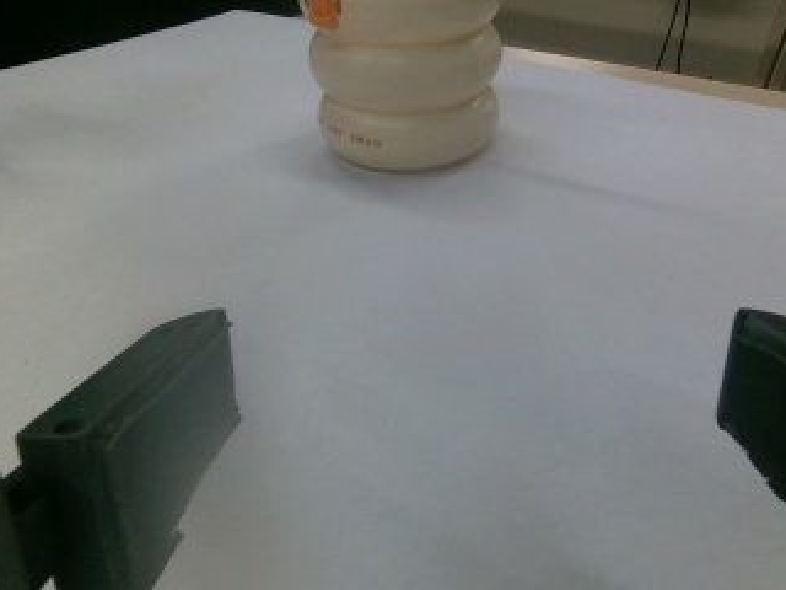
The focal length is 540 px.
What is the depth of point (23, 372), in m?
0.185
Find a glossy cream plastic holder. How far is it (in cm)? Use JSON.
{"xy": [404, 55], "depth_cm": 24.8}
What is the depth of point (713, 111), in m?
0.339
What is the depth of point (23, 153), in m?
0.328
